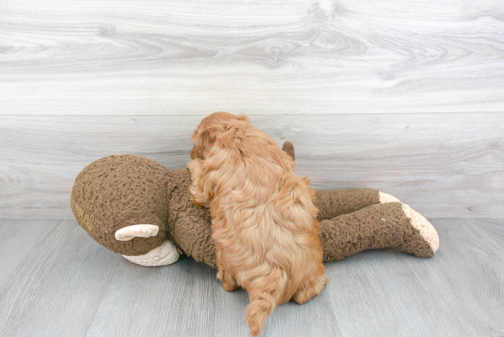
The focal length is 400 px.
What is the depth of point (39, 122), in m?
0.740
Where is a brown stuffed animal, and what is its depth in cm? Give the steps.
Pixel: (173, 216)
Edges: (70, 204), (435, 232)
Apparent span = √((435 - 70)² + (232 - 204)²) = 366 px
True span ≈ 58.0 cm
Depth = focal length · true span / apparent span = 400 · 58.0 / 366 = 63.4 cm
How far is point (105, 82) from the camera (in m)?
0.715
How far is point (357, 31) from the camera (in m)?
0.698
